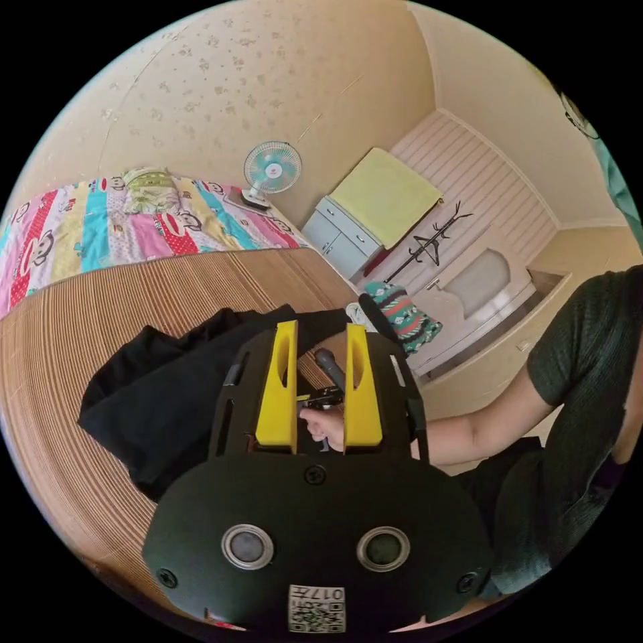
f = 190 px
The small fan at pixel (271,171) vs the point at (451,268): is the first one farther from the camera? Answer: no
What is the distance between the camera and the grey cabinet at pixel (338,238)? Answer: around 212 cm
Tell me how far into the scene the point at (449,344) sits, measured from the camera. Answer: around 236 cm
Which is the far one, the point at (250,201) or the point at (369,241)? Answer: the point at (369,241)
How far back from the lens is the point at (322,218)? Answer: around 210 cm
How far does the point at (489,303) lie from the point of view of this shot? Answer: around 197 cm
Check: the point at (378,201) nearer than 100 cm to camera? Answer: no
